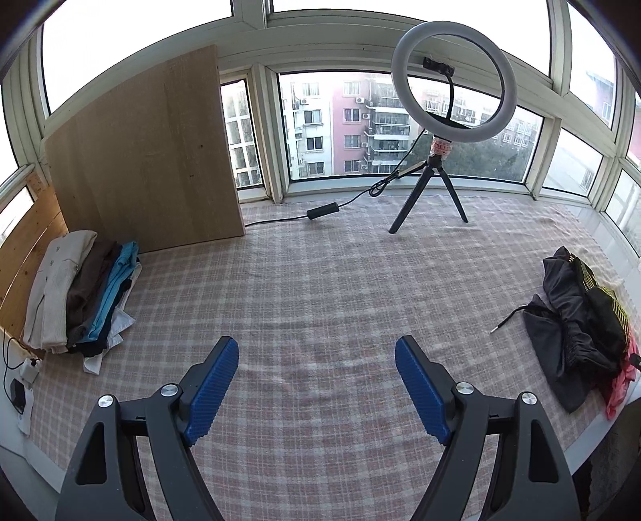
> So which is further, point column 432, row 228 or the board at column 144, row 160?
Point column 432, row 228.
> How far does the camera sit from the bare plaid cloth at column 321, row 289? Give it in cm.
38.9 centimetres.
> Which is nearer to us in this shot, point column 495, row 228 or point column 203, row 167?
Point column 203, row 167.
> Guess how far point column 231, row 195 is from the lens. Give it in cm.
43.4 centimetres.
